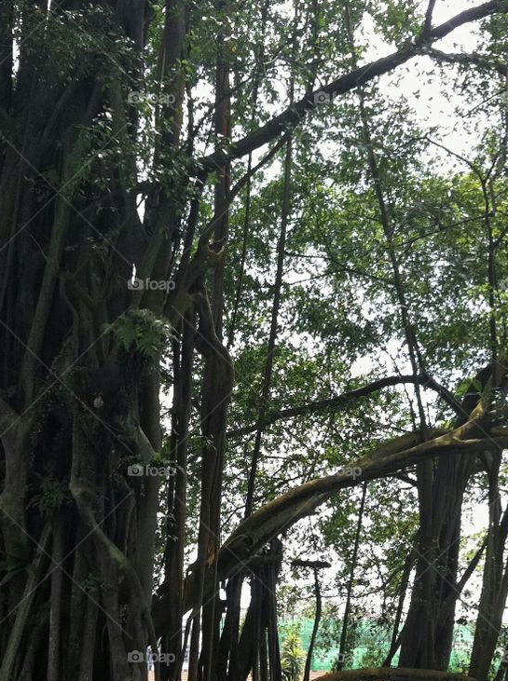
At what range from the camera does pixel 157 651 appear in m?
5.85

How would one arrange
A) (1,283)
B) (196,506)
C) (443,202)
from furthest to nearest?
(196,506), (443,202), (1,283)

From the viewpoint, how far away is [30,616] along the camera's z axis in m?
5.40

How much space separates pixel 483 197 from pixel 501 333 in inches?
42.5

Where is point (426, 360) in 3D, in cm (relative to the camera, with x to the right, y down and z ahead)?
(129, 15, 764)

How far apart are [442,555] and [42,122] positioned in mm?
4209

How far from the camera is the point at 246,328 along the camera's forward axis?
9061 millimetres

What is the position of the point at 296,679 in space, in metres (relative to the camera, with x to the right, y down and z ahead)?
(0.46, 3.69, 10.96)

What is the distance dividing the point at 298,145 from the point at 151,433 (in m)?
2.67

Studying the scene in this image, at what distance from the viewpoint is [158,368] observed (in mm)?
5577

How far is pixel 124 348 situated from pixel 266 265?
11.8ft

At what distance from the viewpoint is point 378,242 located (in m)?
7.83

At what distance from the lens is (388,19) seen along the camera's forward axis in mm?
7094

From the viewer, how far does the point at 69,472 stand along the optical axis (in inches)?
223

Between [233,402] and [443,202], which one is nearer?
[443,202]

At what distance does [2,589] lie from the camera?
5502 millimetres

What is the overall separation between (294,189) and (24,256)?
298cm

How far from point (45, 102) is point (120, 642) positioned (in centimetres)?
304

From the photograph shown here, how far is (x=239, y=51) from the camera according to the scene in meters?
6.18

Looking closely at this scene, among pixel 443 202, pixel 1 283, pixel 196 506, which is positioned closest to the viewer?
pixel 1 283

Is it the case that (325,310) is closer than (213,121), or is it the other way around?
(213,121)

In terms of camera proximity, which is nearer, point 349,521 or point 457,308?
point 457,308

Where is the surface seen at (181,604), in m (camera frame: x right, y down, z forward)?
(-0.43, 1.55, 5.97)
